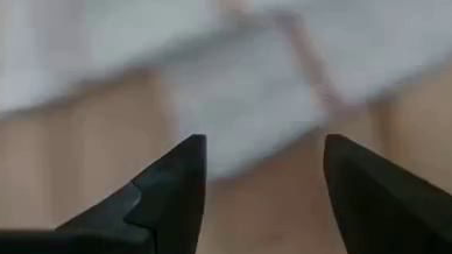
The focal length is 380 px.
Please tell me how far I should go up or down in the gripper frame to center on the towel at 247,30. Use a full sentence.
The up/down move of the end effector in its own frame that lines it up with the towel at 247,30 is 28 millimeters up.
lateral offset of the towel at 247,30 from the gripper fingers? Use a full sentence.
The horizontal offset in the image from the tool tip to the towel at 247,30 is 6 millimeters to the left.
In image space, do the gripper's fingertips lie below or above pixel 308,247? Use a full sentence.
The gripper's fingertips appear above pixel 308,247 in the picture.
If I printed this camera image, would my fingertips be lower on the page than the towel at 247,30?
Yes.
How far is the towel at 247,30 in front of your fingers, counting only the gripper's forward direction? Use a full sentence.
Projected onto the approach axis, the distance from the fingertips to the towel at 247,30 comes to 32 millimeters.
